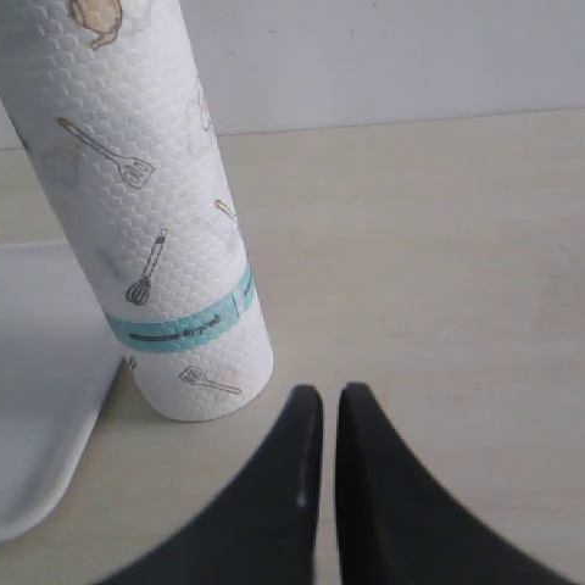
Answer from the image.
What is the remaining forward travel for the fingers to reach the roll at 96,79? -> 0.14 meters.
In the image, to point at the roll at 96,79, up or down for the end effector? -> Up.
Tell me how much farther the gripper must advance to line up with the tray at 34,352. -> 0.26 meters.
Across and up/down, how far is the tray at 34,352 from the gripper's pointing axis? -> Left: 0.20 meters, down: 0.12 meters.
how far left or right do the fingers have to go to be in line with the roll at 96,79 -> Left: 0.09 meters.
